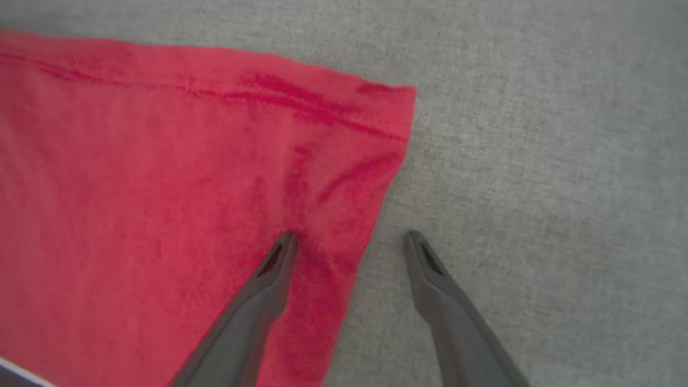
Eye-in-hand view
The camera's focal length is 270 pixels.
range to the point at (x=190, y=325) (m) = 0.111
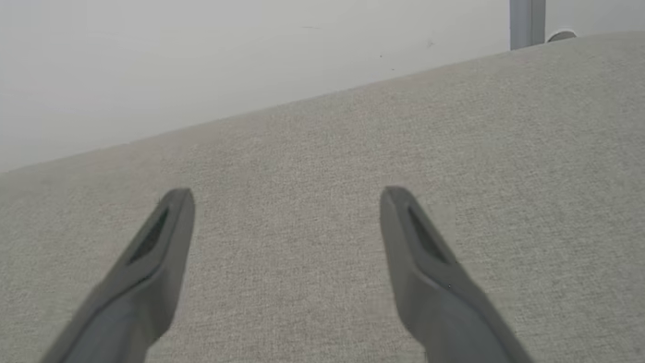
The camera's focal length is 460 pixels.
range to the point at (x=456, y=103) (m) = 0.387
